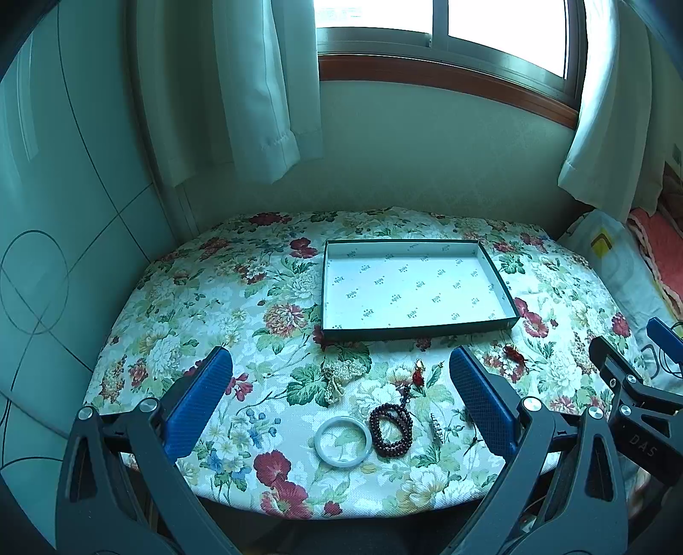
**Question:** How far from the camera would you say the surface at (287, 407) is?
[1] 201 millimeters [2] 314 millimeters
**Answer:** [2]

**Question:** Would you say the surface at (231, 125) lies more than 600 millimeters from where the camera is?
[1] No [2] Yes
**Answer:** [1]

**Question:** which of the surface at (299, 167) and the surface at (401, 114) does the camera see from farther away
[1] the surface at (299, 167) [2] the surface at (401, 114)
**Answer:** [1]

